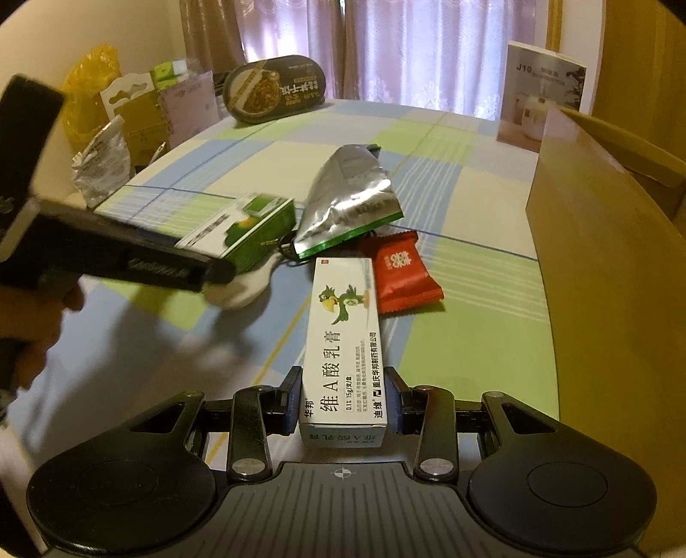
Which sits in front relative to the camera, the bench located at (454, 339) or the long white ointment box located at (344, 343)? long white ointment box
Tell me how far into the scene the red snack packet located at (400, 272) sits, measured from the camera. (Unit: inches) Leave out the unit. 8.7
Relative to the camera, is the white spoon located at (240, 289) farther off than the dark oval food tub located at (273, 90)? No
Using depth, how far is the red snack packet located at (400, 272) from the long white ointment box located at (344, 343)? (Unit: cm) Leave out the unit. 9.4
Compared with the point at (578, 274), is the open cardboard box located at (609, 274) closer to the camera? Yes
